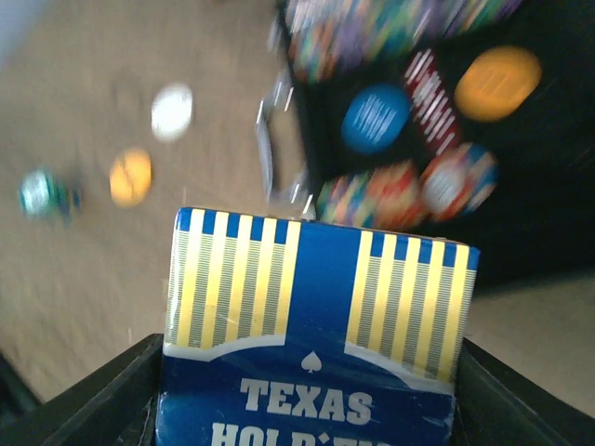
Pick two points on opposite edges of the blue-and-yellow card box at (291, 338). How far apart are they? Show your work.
Actual size ≈ 6.0 cm
Edge pixels: (167, 325), (456, 357)
Size in pixels = √((456 - 167)² + (357 - 325)²) = 291 px
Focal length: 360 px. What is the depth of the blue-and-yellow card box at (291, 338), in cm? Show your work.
Depth = focal length × actual size / size in pixels = 360 × 6.0 / 291 = 7.4 cm
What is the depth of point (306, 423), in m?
0.073
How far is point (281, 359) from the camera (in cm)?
7.3
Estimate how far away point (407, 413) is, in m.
0.073
